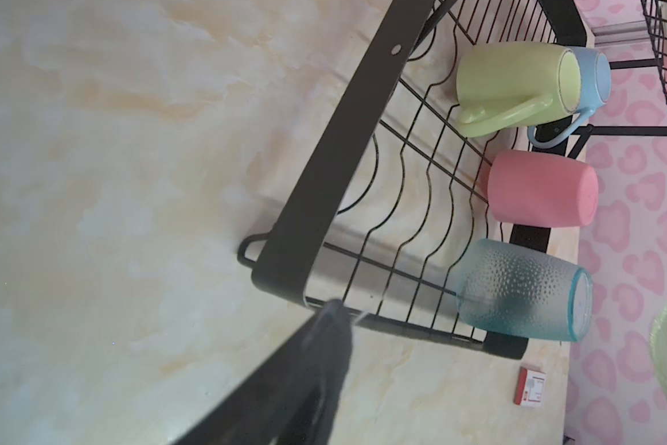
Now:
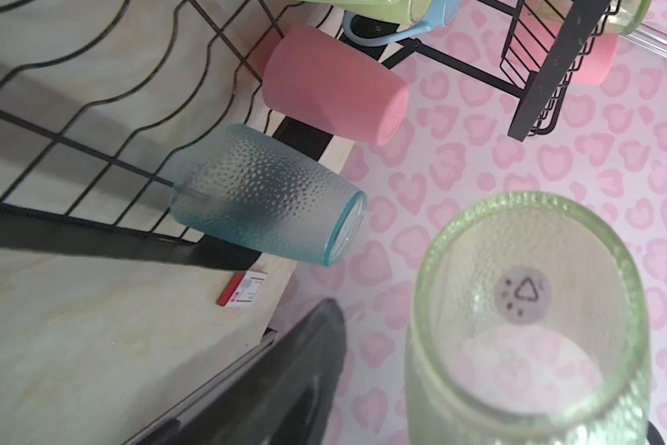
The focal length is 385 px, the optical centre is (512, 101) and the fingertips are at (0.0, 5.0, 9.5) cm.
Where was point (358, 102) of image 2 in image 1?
[556, 195]
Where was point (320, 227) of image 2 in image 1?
[560, 306]
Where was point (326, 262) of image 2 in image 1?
[573, 336]
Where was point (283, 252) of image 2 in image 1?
[541, 334]
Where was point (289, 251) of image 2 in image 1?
[544, 332]
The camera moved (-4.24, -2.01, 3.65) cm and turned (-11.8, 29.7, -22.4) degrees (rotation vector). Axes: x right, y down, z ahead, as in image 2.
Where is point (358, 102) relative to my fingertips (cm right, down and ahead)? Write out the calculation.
In image 1: (556, 195)
Lens distortion: small, but non-square pixels can throw off triangulation
Estimated depth: about 32.5 cm
Right of the camera = (x - centre x) * depth / focal length = (358 - 512) * 32.5 / 385 = -13.0 cm
Down from the camera = (y - centre y) * depth / focal length = (102 - 101) * 32.5 / 385 = 0.1 cm
From the fingertips = (right, down, depth) - fingertips = (-13.0, 0.1, 32.5) - (0.0, 5.0, 9.5) = (-13.0, -4.9, 23.0) cm
Between the fingers? no
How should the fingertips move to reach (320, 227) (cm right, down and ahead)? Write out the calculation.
In image 1: (560, 306)
Lens distortion: small, but non-square pixels can throw off triangulation
Estimated depth: about 28.2 cm
Right of the camera: about -14.0 cm
Down from the camera: about 8.6 cm
From the fingertips = (right, down, depth) - fingertips = (-14.0, 8.6, 28.2) - (0.0, 5.0, 9.5) = (-14.0, 3.6, 18.7) cm
Between the fingers? no
